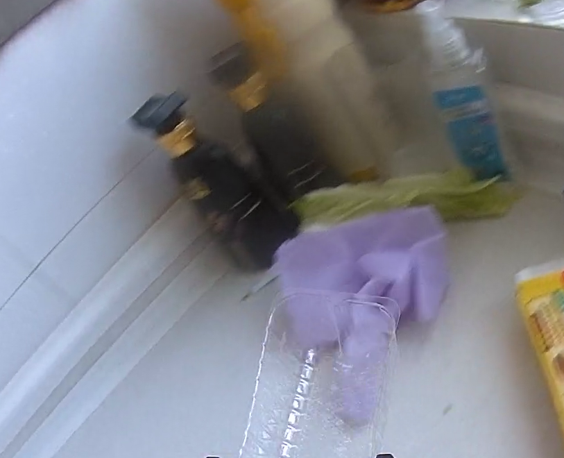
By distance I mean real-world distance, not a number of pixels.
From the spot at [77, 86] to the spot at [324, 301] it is 22.9 centimeters.
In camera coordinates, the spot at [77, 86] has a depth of 33.9 centimeters.
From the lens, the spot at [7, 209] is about 33.4 centimeters away.
